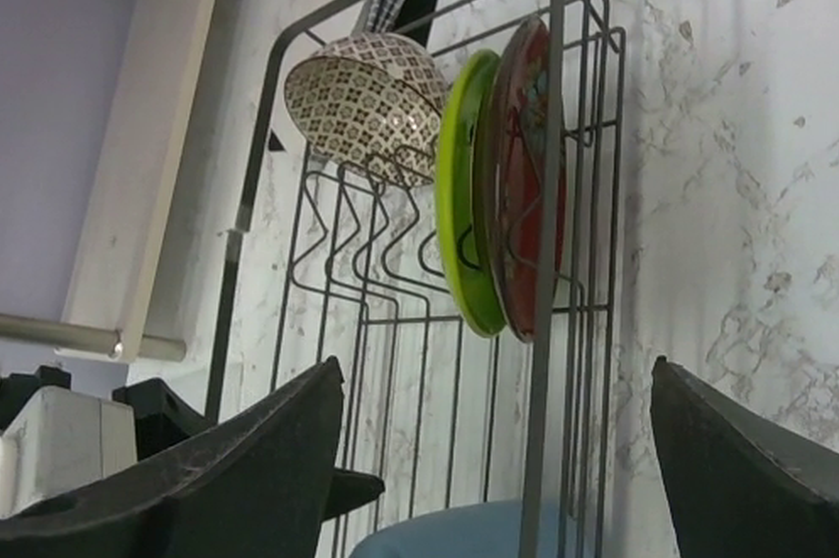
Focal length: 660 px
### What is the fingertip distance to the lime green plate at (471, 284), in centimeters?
15.6

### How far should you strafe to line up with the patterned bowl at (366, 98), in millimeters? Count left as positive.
91

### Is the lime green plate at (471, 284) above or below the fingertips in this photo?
above

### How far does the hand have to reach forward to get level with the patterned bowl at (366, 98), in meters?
0.312

